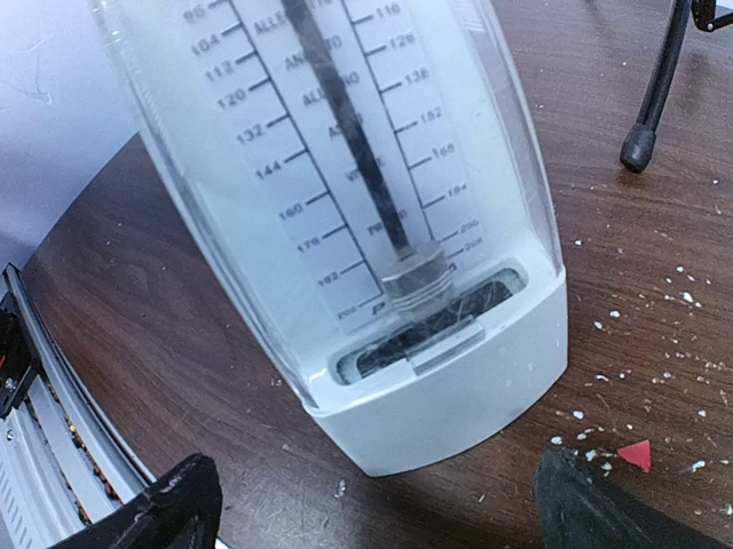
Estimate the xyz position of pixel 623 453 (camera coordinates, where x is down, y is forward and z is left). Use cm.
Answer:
(6.8, 11.3, -9.4)

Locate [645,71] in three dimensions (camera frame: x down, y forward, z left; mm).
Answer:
(-166, 237, -227)

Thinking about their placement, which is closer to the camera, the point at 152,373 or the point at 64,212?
the point at 152,373

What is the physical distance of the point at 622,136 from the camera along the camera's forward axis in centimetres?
20.3

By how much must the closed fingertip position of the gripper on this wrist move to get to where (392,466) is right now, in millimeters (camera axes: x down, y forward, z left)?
(15, 36, -6)

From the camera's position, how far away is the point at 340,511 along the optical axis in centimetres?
13.3

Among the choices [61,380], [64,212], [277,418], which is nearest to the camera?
[277,418]

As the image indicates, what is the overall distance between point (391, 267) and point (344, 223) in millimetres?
15

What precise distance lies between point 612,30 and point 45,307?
63.6 centimetres

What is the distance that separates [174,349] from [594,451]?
22.0cm

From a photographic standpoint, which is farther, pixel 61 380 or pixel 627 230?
pixel 61 380

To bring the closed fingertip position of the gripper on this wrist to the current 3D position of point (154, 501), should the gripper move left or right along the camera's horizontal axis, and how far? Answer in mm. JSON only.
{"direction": "left", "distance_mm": 48}

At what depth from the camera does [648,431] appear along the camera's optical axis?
0.114m

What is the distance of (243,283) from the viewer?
0.263 feet

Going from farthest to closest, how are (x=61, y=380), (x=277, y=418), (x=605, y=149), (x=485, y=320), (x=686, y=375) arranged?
(x=61, y=380)
(x=605, y=149)
(x=277, y=418)
(x=686, y=375)
(x=485, y=320)

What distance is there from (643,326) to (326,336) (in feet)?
0.444

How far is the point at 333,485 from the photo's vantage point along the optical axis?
14.0 cm

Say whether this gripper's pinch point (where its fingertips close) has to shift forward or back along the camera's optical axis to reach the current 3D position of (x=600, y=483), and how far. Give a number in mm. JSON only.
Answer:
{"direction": "back", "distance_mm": 25}

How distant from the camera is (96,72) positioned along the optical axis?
43.6 cm

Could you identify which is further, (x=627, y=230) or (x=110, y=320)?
(x=110, y=320)

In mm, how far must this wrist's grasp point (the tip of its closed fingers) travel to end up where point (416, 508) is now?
51

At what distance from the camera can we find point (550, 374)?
12.9cm

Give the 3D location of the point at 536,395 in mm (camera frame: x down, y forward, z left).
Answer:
(46, 131, -61)

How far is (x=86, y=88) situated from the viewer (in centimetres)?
43.1

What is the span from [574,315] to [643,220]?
0.233 feet

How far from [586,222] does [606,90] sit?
141mm

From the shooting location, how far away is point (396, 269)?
0.291 ft
